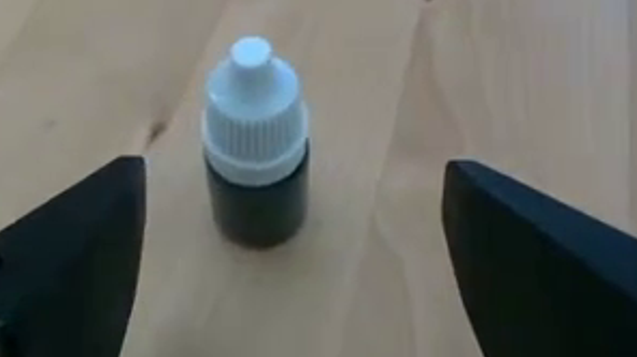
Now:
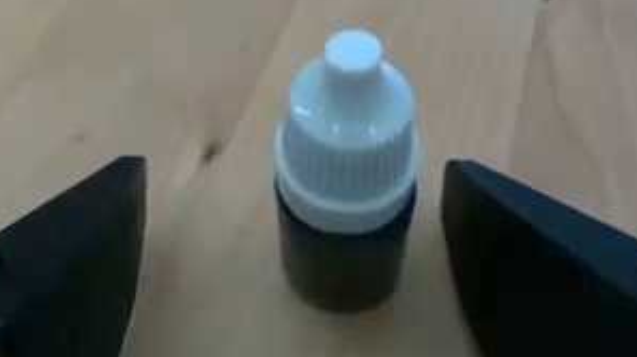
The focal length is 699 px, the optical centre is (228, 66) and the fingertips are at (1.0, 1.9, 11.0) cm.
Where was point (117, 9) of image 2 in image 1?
[77, 13]
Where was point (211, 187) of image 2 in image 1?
[158, 158]
